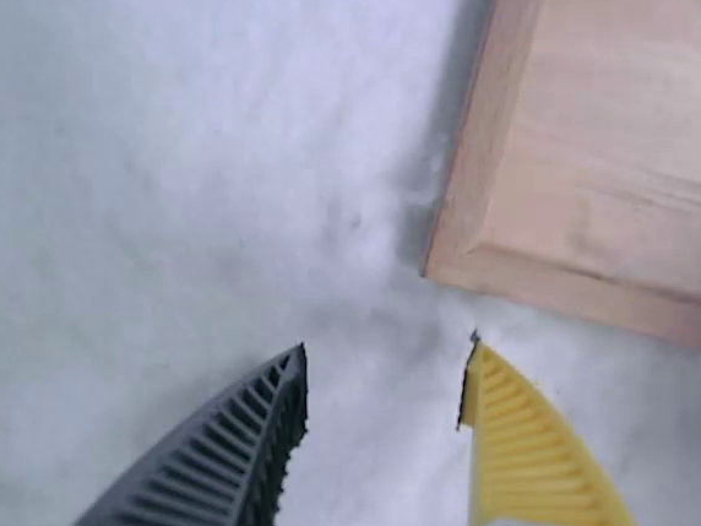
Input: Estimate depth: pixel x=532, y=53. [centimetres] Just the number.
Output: 12.5
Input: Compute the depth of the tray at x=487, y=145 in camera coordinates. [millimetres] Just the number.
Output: 124
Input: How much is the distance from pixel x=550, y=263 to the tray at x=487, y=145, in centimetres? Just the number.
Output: 3.1
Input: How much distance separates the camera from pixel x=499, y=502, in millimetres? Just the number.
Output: 84
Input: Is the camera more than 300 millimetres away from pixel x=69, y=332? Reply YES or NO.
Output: NO
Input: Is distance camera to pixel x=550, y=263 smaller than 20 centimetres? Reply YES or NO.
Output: YES
